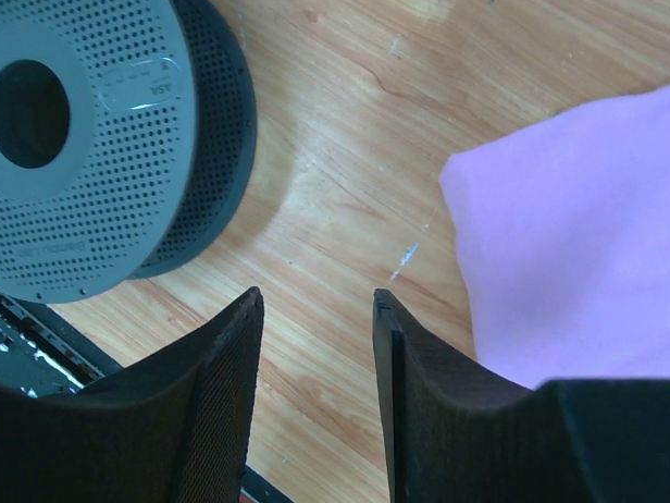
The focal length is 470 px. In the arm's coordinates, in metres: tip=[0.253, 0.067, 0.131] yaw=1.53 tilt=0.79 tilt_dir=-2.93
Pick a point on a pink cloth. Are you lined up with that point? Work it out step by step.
Pink cloth: pixel (625, 208)
Going straight down, the gripper lands at: (380, 251)
Gap right in the image ≈ 0.114 m
Gap up in the image ≈ 0.027 m
Image right, in the arm's axes = (cos(yaw), sin(yaw)) = (cos(1.53), sin(1.53)) = (0.041, 0.999)
Image up, in the arm's axes = (-sin(yaw), cos(yaw)) = (-0.999, 0.041)
Move = gap right × image right + gap up × image up = 0.114 × (0.041, 0.999) + 0.027 × (-0.999, 0.041) = (-0.022, 0.115) m
Target = tip + move = (0.253, 0.067) + (-0.022, 0.115) = (0.231, 0.182) m
Distance to move = √((-0.022)² + 0.115²) = 0.117 m
Lined up (within 0.02 m)? 0.117 ≥ 0.02, so no
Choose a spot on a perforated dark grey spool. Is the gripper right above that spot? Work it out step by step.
Perforated dark grey spool: pixel (225, 148)
Going straight down, the gripper lands at: (380, 251)
Gap right in the image ≈ -0.088 m
Gap up in the image ≈ 0.057 m
Image right, in the arm's axes = (cos(yaw), sin(yaw)) = (cos(1.53), sin(1.53)) = (0.041, 0.999)
Image up, in the arm's axes = (-sin(yaw), cos(yaw)) = (-0.999, 0.041)
Move = gap right × image right + gap up × image up = -0.088 × (0.041, 0.999) + 0.057 × (-0.999, 0.041) = (-0.061, -0.086) m
Target = tip + move = (0.253, 0.067) + (-0.061, -0.086) = (0.192, -0.019) m
Distance to move = √((-0.061)² + (-0.086)²) = 0.105 m
Lined up (within 0.02 m)? 0.105 ≥ 0.02, so no
